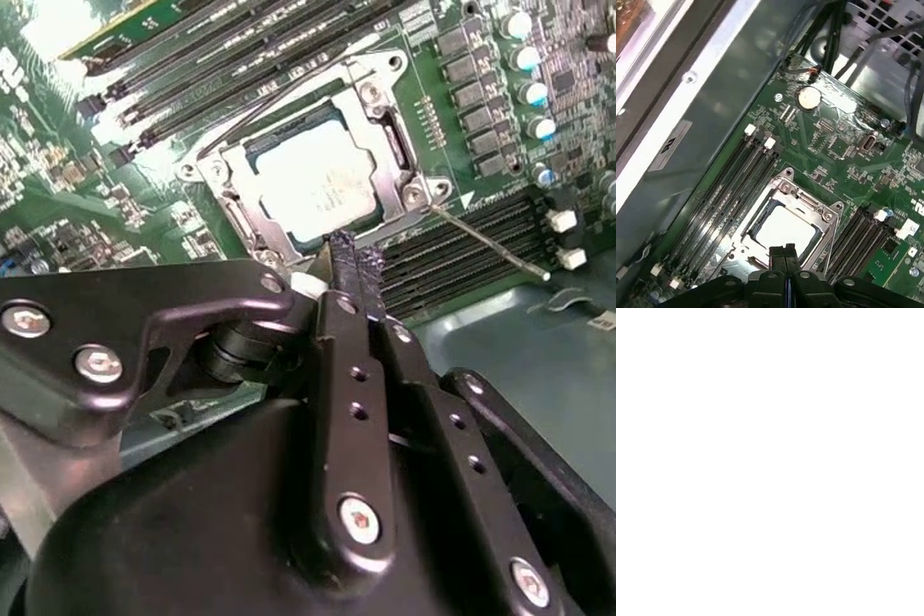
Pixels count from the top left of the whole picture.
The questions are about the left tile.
Q: Which one's further back, the surface at [549, 499] or the cpu cover at pixel [390, 142]?
A: cpu cover at pixel [390, 142]
Q: Quick one: the thin metal locking lever at pixel [492, 244] or the surface at [64, 480], which is farther out from the camera?
A: thin metal locking lever at pixel [492, 244]
Q: depth of the surface at [127, 197]
Measure in mm. Number only.
A: 221
Q: Give me the range from the camera to the surface at [524, 186]. Measure in mm. Number only.
A: 221
